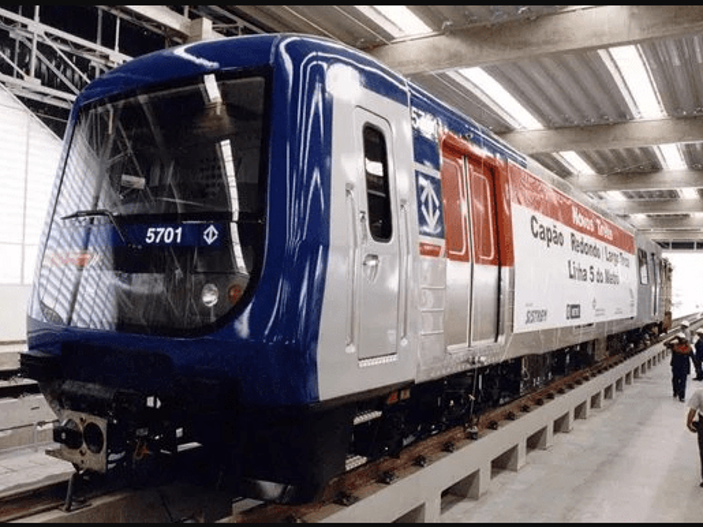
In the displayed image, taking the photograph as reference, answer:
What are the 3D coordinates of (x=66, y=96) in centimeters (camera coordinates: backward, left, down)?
(-1236, 522, -306)

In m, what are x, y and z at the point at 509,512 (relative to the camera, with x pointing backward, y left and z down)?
(-6.19, -1.47, 2.31)

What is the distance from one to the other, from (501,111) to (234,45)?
1082 centimetres

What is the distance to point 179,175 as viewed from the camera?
4.23 metres

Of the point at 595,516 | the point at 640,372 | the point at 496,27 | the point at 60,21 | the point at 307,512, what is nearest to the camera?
the point at 307,512

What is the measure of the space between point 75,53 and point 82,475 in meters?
9.81

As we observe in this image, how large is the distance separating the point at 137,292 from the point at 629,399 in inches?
458

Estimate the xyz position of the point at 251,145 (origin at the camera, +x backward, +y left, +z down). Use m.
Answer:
(-4.03, 0.60, -0.71)

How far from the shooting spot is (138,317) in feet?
13.5

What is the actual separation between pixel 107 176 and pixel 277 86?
1.45 meters

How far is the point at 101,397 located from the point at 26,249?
1068 centimetres

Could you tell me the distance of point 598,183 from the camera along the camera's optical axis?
21.3 meters

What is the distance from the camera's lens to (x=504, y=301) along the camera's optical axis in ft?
20.8

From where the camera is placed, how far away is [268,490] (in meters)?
4.19

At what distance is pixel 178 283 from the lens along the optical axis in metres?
3.99

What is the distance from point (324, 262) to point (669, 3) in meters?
7.55

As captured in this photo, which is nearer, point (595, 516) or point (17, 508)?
point (17, 508)

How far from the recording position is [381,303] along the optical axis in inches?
168

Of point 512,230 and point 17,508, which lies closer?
point 17,508

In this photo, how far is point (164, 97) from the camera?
4420 mm

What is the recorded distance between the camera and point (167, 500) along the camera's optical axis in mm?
4499

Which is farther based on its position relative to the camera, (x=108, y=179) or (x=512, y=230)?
(x=512, y=230)

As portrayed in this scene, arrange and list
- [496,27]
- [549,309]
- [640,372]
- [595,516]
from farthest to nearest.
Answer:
[640,372]
[496,27]
[549,309]
[595,516]
